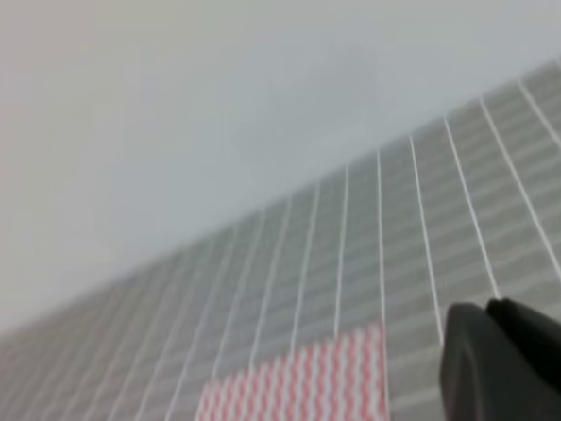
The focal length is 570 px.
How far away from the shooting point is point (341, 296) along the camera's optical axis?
539 millimetres

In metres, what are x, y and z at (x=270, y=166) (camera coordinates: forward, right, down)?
(0.799, -0.014, -0.061)

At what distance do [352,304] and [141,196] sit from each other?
43.8cm

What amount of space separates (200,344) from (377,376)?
24.5 centimetres

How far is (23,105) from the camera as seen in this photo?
77.3 centimetres

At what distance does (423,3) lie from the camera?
0.672 meters

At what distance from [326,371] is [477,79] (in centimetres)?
41.6

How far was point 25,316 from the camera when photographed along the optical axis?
1.002 m

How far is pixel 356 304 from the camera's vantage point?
51.7cm

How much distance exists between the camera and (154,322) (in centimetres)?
72.7

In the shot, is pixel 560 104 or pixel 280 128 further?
pixel 280 128

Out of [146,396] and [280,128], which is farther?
[280,128]

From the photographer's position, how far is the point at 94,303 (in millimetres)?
900

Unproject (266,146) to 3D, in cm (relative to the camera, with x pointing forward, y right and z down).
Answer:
(78.4, -1.9, -8.7)

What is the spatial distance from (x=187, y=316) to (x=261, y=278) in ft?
0.353

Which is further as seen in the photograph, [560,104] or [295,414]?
[560,104]

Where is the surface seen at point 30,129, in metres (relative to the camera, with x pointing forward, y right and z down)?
(0.796, -0.346, -0.112)

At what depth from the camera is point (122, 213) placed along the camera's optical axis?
86.6 cm

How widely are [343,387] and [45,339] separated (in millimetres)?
629

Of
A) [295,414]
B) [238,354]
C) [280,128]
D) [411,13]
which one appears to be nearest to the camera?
[295,414]

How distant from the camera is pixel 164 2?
683 mm

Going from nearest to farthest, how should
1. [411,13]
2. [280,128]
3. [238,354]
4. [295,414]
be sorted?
1. [295,414]
2. [238,354]
3. [411,13]
4. [280,128]

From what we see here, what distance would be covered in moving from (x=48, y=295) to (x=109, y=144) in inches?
12.91
